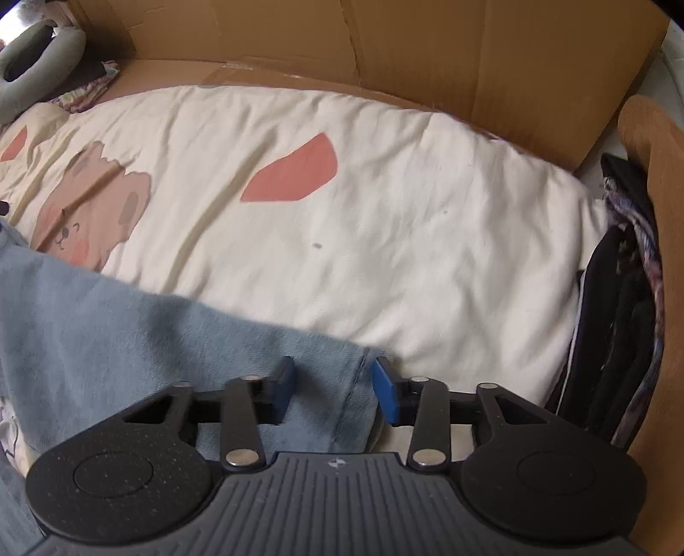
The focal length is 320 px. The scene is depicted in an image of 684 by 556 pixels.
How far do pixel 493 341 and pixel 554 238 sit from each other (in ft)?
0.30

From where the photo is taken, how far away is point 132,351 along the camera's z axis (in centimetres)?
16.4

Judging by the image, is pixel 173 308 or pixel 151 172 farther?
pixel 151 172

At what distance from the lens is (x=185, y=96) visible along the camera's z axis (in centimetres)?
29.8

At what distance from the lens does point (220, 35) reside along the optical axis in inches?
11.78

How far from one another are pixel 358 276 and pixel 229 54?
383 mm

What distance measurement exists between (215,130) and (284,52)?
0.450 ft

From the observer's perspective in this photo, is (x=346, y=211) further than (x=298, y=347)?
Yes

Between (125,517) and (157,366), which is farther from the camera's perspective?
(157,366)

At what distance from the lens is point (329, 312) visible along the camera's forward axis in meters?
0.20

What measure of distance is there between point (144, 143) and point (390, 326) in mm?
314

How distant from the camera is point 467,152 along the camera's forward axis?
0.700 feet

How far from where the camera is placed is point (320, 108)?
258 mm

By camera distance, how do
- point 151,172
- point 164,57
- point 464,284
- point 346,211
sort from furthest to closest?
point 164,57 > point 151,172 > point 346,211 > point 464,284

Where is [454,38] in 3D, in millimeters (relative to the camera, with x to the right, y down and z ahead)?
(88, -199, 177)

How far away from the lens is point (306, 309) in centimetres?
20.0

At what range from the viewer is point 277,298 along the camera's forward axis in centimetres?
20.4

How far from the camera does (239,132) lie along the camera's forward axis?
257 mm

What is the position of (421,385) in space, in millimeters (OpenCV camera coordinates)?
(26, 30, 99)

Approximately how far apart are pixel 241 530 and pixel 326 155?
9.71 inches

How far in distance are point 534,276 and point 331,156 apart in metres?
0.17

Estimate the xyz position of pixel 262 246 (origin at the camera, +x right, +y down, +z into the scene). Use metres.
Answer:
(-0.056, -0.033, 0.217)

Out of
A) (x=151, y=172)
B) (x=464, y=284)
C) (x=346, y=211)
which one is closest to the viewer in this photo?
(x=464, y=284)
